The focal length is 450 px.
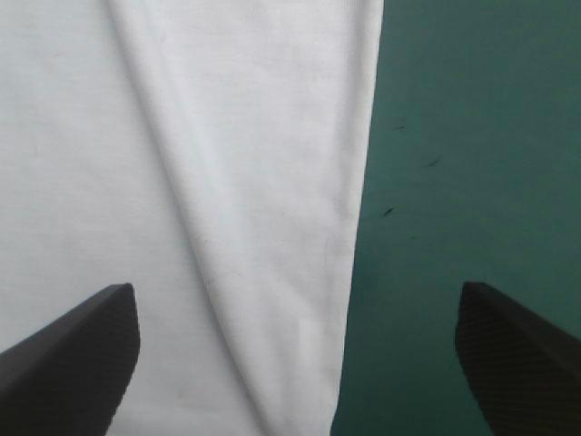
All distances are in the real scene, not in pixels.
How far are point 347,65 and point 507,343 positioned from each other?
0.162 m

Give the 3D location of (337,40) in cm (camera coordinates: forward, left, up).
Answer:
(22.6, -2.4, 7.8)

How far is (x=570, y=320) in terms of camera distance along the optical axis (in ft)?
0.745

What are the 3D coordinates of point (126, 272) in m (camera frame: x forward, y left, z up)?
(0.212, 0.077, -0.036)

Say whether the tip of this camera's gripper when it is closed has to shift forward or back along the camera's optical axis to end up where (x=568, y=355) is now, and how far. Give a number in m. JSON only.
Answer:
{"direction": "back", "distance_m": 0.040}

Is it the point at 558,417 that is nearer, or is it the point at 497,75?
the point at 558,417

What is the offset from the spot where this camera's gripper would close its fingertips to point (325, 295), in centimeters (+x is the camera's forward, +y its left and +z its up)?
(9.5, -1.6, -1.6)

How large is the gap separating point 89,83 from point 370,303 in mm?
174

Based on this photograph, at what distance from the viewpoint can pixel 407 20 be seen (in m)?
0.228

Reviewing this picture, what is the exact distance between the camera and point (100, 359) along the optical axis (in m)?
0.101

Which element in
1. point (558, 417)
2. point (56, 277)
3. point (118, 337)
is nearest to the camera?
point (558, 417)

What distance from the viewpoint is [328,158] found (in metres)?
0.219

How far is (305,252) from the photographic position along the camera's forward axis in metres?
0.214

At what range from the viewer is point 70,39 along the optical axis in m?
0.218

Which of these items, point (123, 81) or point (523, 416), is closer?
point (523, 416)

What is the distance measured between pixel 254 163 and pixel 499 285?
13.6 cm

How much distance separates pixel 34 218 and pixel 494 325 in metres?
0.199

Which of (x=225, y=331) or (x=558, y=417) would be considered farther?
(x=225, y=331)

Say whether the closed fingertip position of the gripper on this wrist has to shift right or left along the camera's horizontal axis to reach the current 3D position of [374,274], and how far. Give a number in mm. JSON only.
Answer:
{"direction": "right", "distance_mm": 41}

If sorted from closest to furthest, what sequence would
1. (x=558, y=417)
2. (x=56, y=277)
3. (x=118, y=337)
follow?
(x=558, y=417) → (x=118, y=337) → (x=56, y=277)

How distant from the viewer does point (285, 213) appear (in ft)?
0.700

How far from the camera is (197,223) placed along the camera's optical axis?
8.39 inches

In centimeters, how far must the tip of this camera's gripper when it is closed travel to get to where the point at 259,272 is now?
9.1

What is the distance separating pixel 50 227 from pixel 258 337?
11.0 cm

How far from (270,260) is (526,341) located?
0.135 m

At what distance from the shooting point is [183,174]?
21.5 cm

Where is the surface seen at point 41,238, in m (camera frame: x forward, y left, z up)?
(0.211, 0.116, -0.019)
